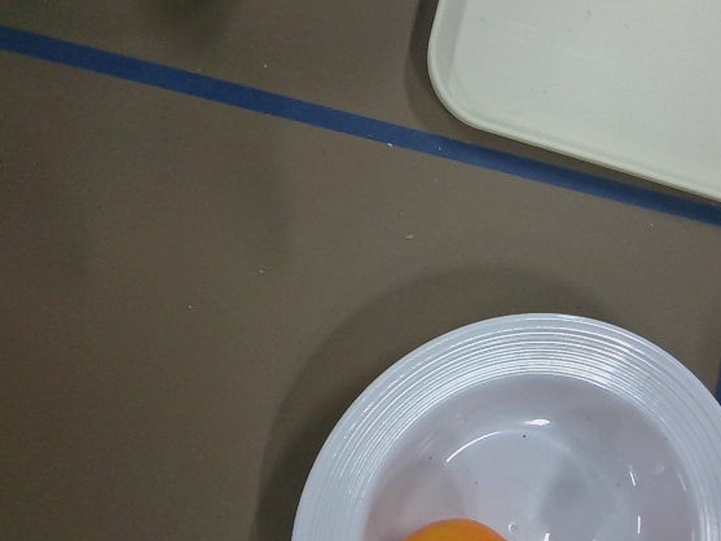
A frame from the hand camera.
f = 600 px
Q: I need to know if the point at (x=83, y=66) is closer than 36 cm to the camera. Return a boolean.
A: True
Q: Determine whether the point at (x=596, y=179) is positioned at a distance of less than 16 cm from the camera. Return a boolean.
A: False
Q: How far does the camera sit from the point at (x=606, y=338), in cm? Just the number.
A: 27.7
